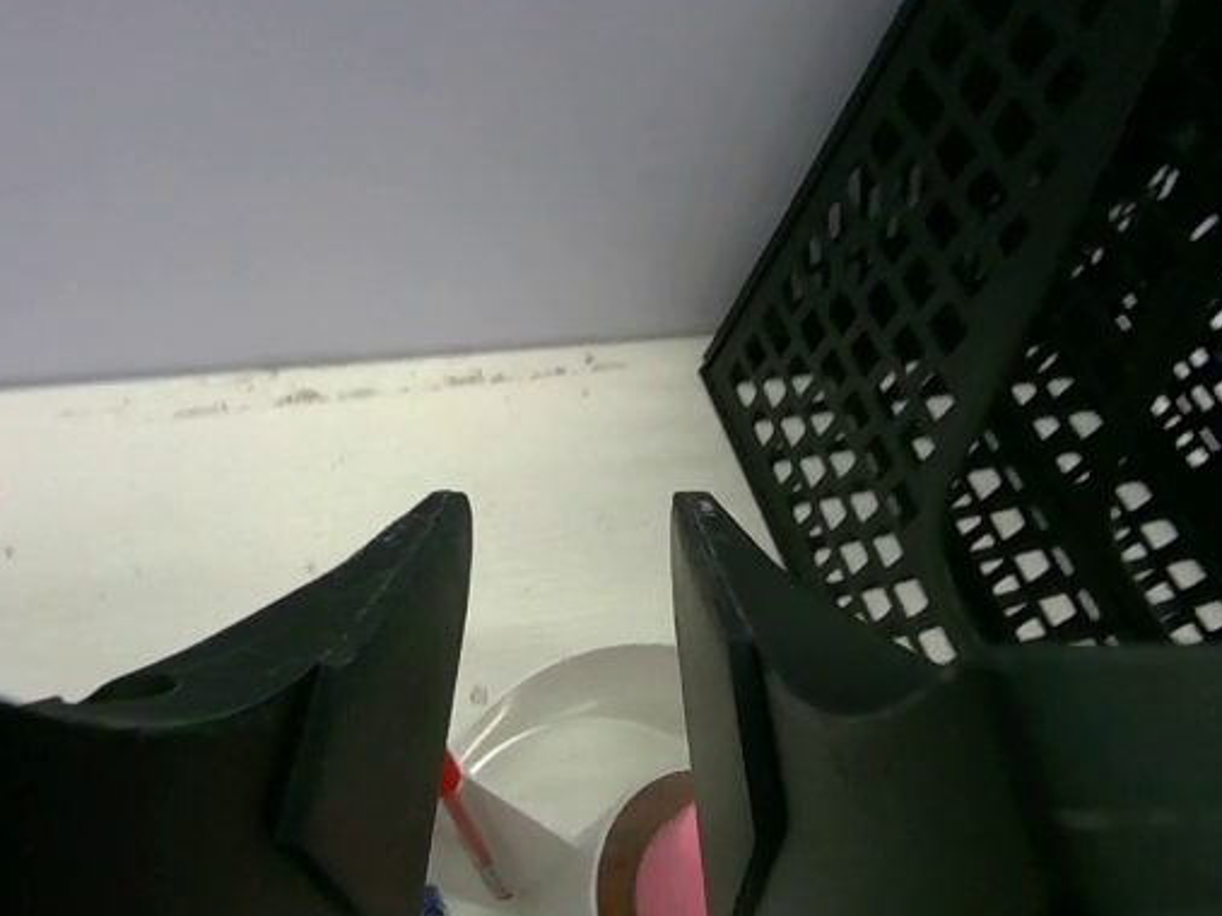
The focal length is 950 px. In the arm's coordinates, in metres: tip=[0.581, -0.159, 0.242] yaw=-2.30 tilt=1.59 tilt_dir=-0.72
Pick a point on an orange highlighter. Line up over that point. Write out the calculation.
Orange highlighter: pixel (478, 840)
Spot straight below the gripper: (455, 786)
Gap right in the picture: about 0.009 m
Gap up in the picture: about -0.008 m
Picture right, in the arm's axes = (cos(yaw), sin(yaw)) = (cos(-2.30), sin(-2.30)) = (-0.666, -0.746)
Picture up, in the arm's axes = (-sin(yaw), cos(yaw)) = (0.746, -0.666)
Move = gap right * picture right + gap up * picture up = 0.009 * (-0.666, -0.746) + (-0.008) * (0.746, -0.666) = (-0.012, -0.001) m
Target = tip + move = (0.581, -0.159) + (-0.012, -0.001) = (0.569, -0.160) m
Length of the move = sqrt((-0.012)^2 + (-0.001)^2) = 0.012 m
Already lined up (within 0.02 m)? 0.012 < 0.02, so yes
